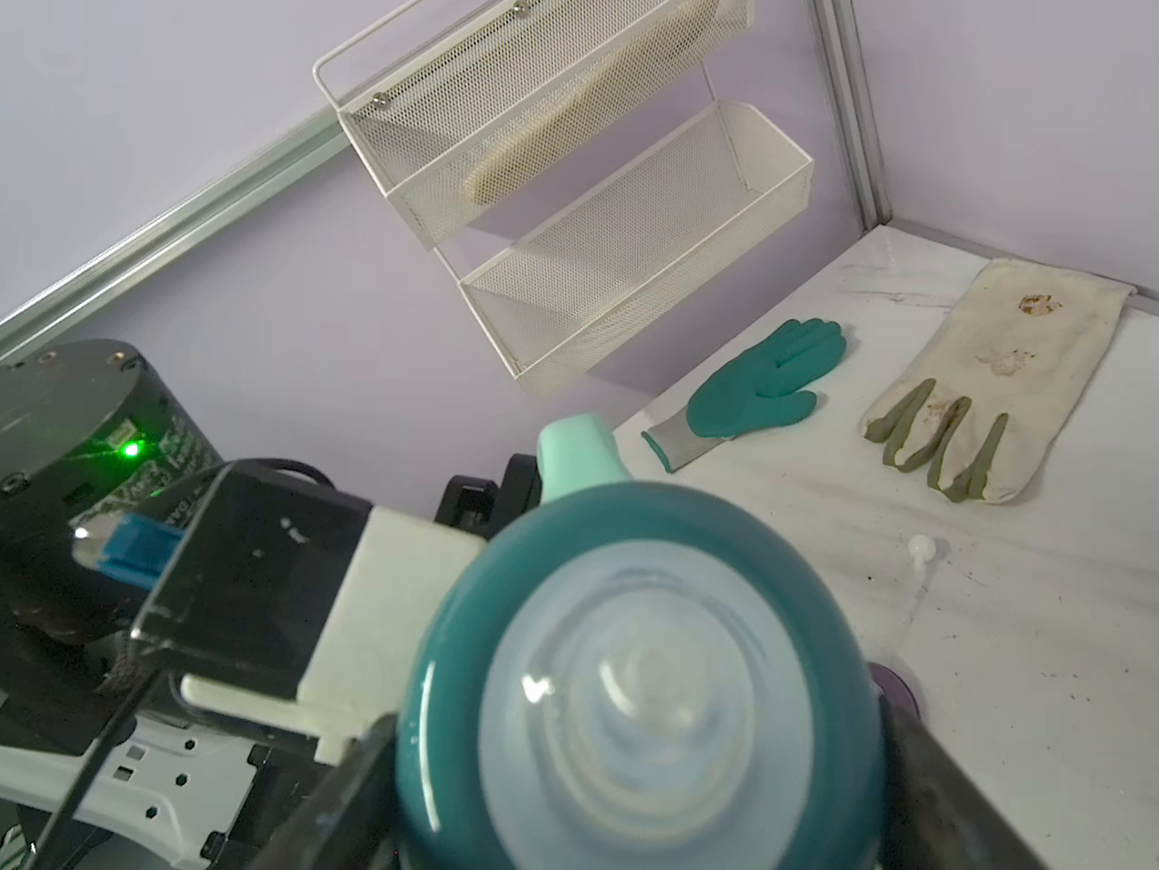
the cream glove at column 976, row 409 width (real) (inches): 5.2
